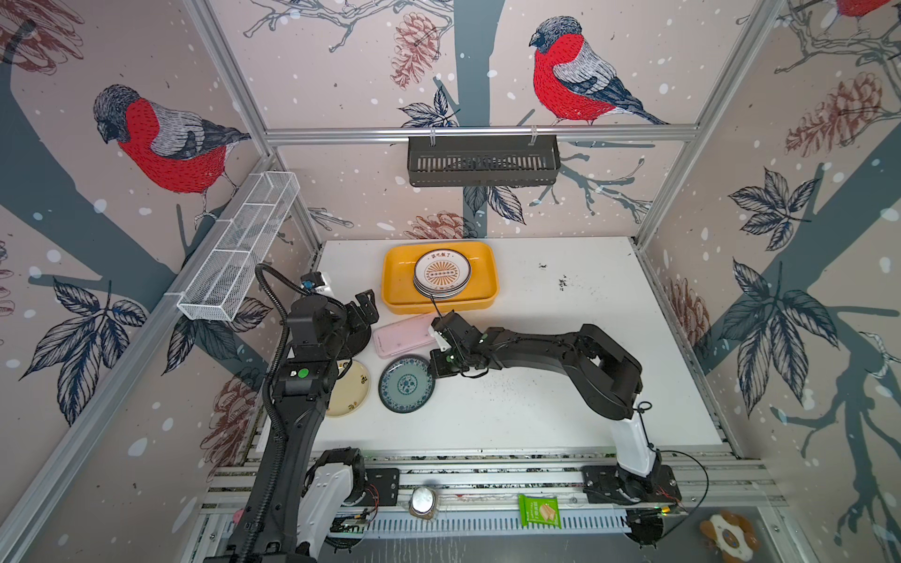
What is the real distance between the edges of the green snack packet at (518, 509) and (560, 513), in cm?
8.6
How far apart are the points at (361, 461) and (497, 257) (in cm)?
73.1
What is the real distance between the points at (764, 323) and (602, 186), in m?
0.57
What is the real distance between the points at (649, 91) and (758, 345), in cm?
66.7
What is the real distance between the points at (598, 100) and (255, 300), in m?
1.07
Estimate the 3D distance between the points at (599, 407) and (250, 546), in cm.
47.8
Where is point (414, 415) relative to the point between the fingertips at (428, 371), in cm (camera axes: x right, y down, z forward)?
-2.8, 9.1, -6.0
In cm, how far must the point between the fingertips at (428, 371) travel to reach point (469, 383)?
11.4
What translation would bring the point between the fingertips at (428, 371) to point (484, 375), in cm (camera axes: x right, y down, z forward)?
14.2, -2.4, -11.2
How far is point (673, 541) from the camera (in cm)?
68.6
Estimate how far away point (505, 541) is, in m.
0.69
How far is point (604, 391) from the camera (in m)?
0.51
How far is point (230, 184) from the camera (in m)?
0.85
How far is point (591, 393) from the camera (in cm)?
51.0
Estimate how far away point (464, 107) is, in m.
0.92
